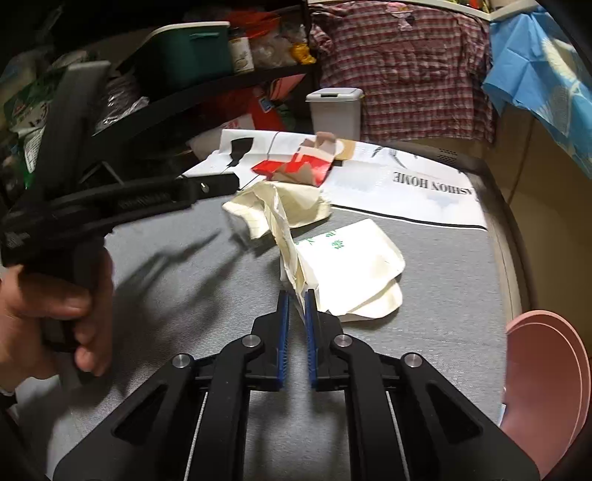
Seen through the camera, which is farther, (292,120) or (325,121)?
(292,120)

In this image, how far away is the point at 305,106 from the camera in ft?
3.014

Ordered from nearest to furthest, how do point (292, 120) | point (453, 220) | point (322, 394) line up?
point (322, 394)
point (453, 220)
point (292, 120)

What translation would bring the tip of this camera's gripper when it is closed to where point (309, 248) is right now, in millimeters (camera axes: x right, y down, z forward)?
(10, -32, 52)

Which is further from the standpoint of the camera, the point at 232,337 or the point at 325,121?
the point at 325,121

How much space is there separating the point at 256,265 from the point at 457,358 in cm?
17.5

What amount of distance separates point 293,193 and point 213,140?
0.414m

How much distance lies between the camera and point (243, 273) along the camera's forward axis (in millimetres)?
191

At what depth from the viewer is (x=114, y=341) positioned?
0.476 feet

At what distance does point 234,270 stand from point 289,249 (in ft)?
0.263

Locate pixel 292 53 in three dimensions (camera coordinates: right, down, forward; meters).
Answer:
(-0.012, -0.822, 0.735)

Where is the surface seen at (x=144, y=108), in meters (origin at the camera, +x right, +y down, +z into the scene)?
(-0.255, -0.225, 0.270)

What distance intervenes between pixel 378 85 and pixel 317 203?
0.894 meters

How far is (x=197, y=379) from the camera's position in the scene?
6.2 centimetres

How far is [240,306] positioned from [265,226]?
0.069 m

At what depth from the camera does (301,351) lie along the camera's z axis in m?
0.136

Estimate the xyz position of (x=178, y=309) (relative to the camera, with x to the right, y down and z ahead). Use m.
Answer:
(-0.100, 0.057, 0.170)

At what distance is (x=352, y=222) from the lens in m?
0.217

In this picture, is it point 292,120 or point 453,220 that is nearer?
point 453,220

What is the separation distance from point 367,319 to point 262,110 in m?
0.749

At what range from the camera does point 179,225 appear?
25.4 cm

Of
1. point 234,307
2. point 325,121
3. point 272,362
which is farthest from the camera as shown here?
point 325,121

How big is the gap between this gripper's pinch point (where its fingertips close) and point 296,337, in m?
0.031

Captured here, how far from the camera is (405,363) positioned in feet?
0.206

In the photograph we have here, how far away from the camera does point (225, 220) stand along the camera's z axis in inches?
9.80

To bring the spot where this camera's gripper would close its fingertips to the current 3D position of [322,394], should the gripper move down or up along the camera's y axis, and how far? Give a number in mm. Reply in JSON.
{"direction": "down", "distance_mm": 54}

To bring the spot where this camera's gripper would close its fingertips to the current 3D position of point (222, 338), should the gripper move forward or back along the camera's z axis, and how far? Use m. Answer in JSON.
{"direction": "forward", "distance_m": 0.020}
